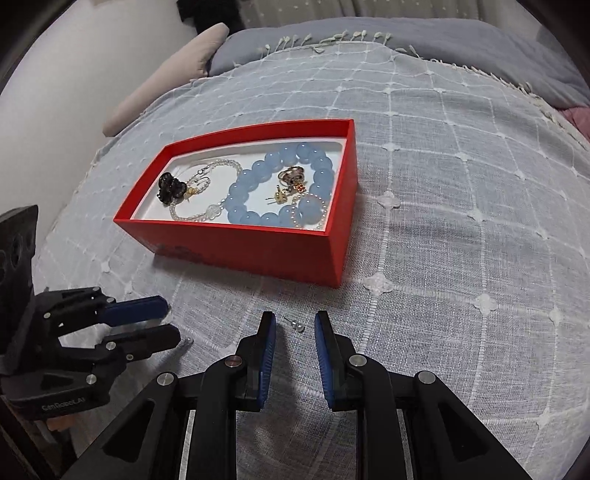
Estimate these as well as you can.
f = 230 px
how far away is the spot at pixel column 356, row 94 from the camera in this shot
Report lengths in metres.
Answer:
0.243 metres
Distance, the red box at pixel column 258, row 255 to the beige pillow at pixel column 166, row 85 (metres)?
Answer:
0.870 metres
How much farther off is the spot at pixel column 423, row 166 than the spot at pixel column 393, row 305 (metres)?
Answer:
0.040 metres
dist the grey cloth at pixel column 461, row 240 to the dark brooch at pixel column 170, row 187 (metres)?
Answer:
0.217 metres
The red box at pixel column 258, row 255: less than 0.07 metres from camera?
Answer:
no
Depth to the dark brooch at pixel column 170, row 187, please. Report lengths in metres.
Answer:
0.154 metres
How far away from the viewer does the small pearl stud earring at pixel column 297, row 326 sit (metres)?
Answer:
0.129 metres
